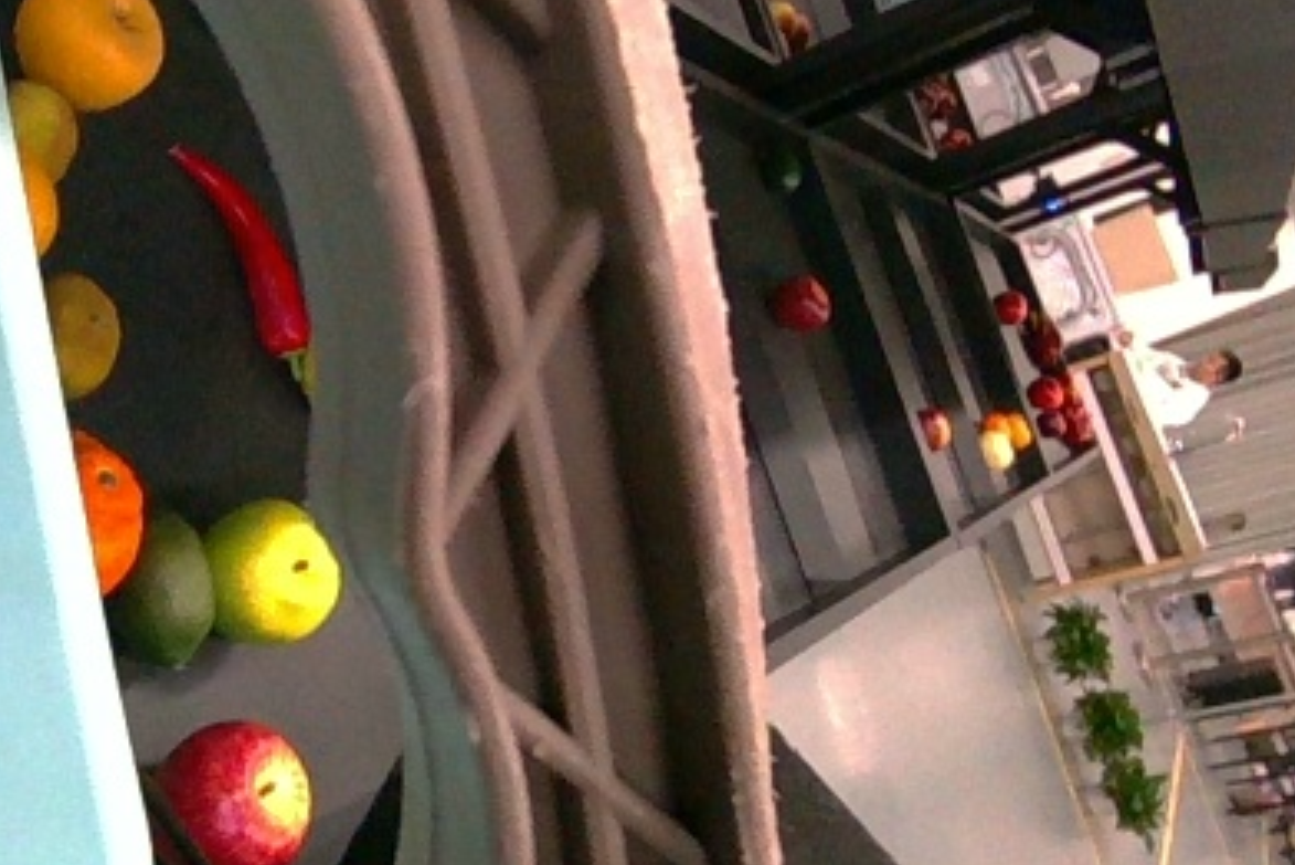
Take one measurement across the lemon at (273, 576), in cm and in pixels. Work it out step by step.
True size ≈ 7.1 cm
Endpoints: (273, 502), (273, 641)
Size in pixels = 641 - 502 = 139 px
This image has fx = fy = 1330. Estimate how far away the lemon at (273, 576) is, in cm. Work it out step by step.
Depth = focal length × true size / size in pixels = 1330 × 7.1 / 139 = 67.9 cm
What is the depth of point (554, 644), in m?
0.065
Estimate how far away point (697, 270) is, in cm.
6.8
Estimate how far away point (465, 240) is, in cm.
6.4
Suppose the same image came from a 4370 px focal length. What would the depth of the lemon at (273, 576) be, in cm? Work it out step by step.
Depth = focal length × true size / size in pixels = 4370 × 7.1 / 139 = 223.2 cm
